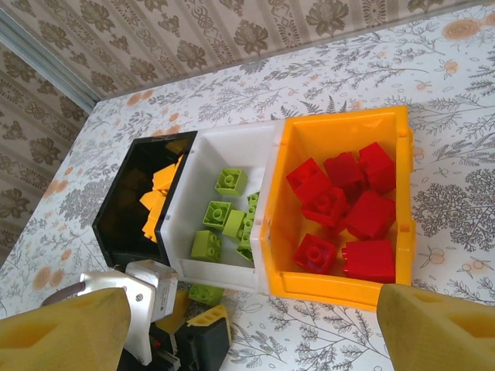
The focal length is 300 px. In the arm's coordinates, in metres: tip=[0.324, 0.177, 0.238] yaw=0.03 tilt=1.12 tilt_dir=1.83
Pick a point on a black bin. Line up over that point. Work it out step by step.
Black bin: at (135, 205)
Going straight down, the gripper lands at: (365, 362)
Error right in the picture ≈ -0.269 m
Error up in the picture ≈ 0.210 m
Picture right, in the arm's axes = (cos(yaw), sin(yaw)) = (cos(0.03), sin(0.03)) = (1.000, 0.030)
Picture up, in the arm's axes = (-sin(yaw), cos(yaw)) = (-0.030, 1.000)
Move = error right × picture right + error up × picture up = -0.269 × (1.000, 0.030) + 0.210 × (-0.030, 1.000) = (-0.275, 0.202) m
Goal = tip + move = (0.324, 0.177) + (-0.275, 0.202) = (0.049, 0.379) m
Length of the move = √((-0.275)² + 0.202²) = 0.341 m
Lined up before moving (within 0.02 m)? 0.341 ≥ 0.02, so no
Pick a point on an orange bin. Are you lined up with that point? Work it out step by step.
Orange bin: at (340, 290)
Going straight down, the gripper lands at: (365, 362)
Error right in the picture ≈ -0.002 m
Error up in the picture ≈ 0.051 m
Picture right, in the arm's axes = (cos(yaw), sin(yaw)) = (cos(0.03), sin(0.03)) = (1.000, 0.030)
Picture up, in the arm's axes = (-sin(yaw), cos(yaw)) = (-0.030, 1.000)
Move = error right × picture right + error up × picture up = -0.002 × (1.000, 0.030) + 0.051 × (-0.030, 1.000) = (-0.004, 0.051) m
Goal = tip + move = (0.324, 0.177) + (-0.004, 0.051) = (0.320, 0.228) m
Length of the move = √((-0.004)² + 0.051²) = 0.051 m
Lined up (within 0.02 m)? 0.051 ≥ 0.02, so no
